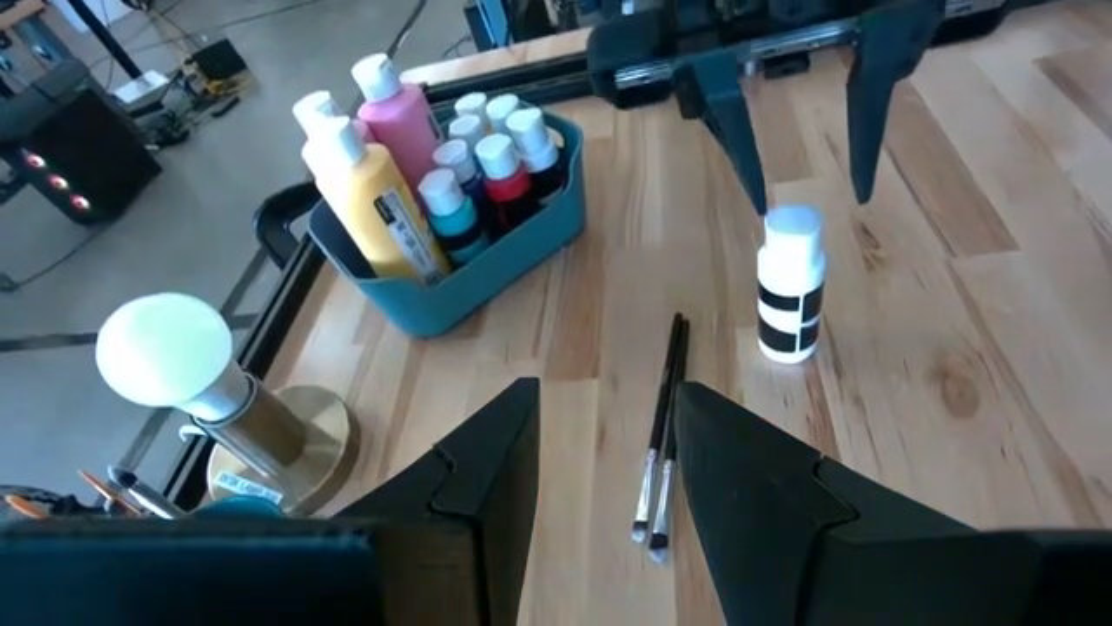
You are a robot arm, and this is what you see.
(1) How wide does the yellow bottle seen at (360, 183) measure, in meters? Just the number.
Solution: 0.048
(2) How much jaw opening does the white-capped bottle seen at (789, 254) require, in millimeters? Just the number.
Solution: 32
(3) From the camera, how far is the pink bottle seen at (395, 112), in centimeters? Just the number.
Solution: 38.6
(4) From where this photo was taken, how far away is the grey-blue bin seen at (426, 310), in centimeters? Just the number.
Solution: 40.0
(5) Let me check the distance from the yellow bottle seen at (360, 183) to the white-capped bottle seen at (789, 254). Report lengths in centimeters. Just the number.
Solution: 24.9
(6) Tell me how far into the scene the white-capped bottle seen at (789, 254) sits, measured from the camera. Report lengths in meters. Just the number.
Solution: 0.278
